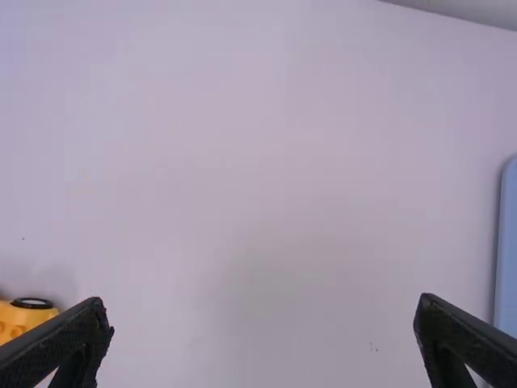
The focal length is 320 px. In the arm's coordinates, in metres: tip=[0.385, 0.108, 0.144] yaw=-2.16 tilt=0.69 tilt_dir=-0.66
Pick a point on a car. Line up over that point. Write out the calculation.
Car: pixel (22, 317)
Where the gripper would land: (251, 288)
Offset right in the image: about -0.168 m
Offset up in the image: about -0.017 m
Image right, in the arm's axes = (cos(yaw), sin(yaw)) = (cos(-2.16), sin(-2.16)) = (-0.556, -0.831)
Image up, in the arm's axes = (-sin(yaw), cos(yaw)) = (0.831, -0.556)
Move = offset right * image right + offset up * image up = -0.168 * (-0.556, -0.831) + (-0.017) * (0.831, -0.556) = (0.079, 0.149) m
Target = tip + move = (0.385, 0.108) + (0.079, 0.149) = (0.464, 0.257) m
Length of the move = sqrt(0.079^2 + 0.149^2) = 0.169 m
Lined up before moving (within 0.02 m)? 0.169 >= 0.02, so no
